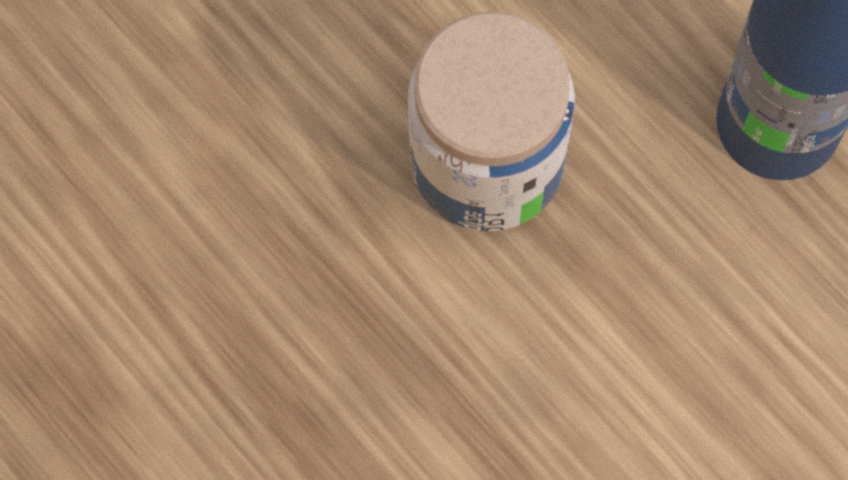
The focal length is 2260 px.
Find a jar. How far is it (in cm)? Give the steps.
Position in the image: (489, 120)
Edge pixels: (409, 121), (571, 121)
Span in the image = 571 - 409 = 162 px
Physical span ≈ 7.0 cm
Distance = focal length · physical span / span in the image = 2260 · 7.0 / 162 = 97.7 cm
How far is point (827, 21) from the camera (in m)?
0.91
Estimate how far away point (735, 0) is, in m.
1.09
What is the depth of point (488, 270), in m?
1.05
